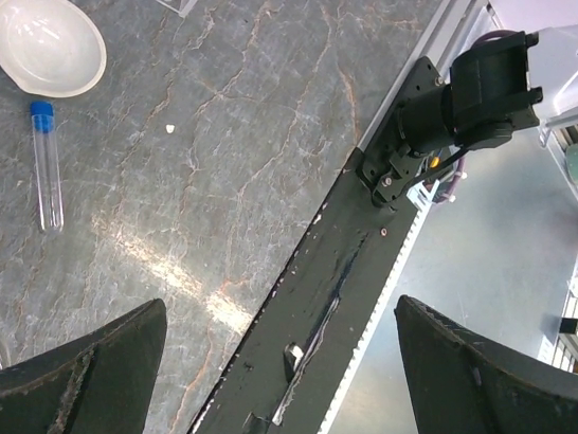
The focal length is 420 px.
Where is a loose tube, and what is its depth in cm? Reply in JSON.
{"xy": [44, 163], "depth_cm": 26.7}
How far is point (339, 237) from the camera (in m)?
0.42
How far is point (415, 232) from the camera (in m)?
0.48
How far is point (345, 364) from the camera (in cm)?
41.0
